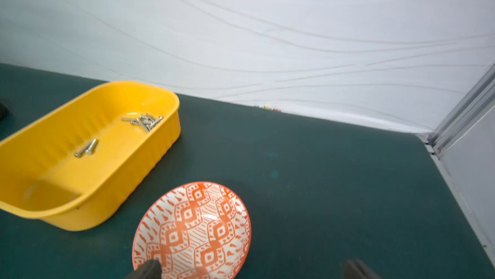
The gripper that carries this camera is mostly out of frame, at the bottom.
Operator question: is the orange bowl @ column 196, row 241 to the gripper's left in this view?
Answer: Yes
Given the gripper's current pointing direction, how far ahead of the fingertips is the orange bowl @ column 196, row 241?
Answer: 0.109 m
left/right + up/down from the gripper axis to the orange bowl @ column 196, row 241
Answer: Left by 0.066 m; down by 0.099 m
